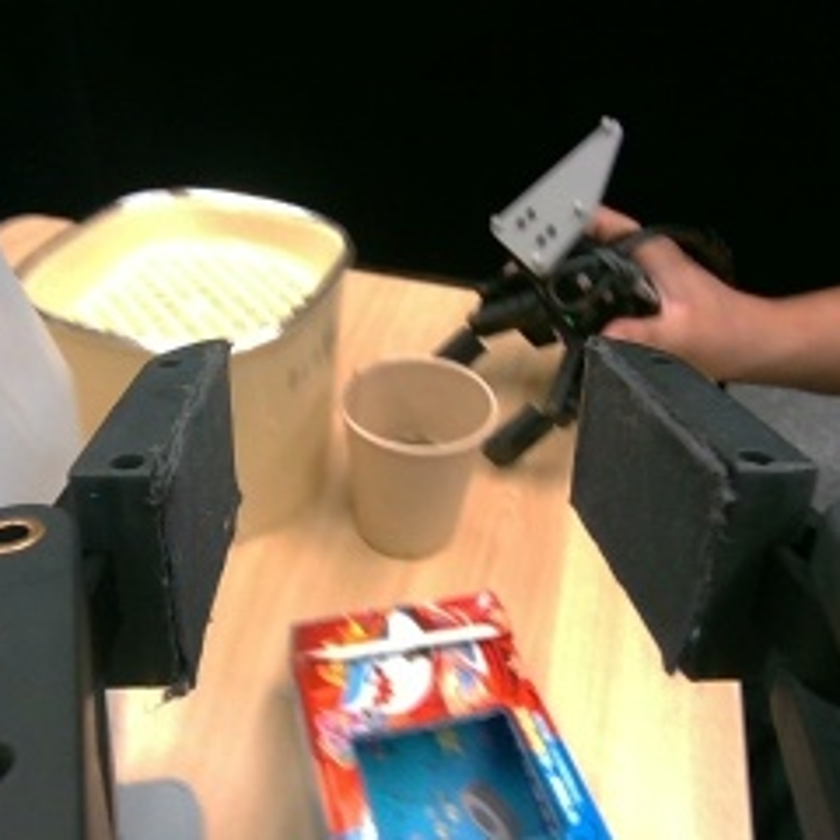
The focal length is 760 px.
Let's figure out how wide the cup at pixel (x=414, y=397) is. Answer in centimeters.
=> approx. 5.9 cm
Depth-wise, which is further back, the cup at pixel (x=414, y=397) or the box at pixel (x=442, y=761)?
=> the cup
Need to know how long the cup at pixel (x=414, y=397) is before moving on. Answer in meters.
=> approx. 0.098 m
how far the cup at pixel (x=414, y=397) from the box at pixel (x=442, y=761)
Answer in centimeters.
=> approx. 17.2 cm
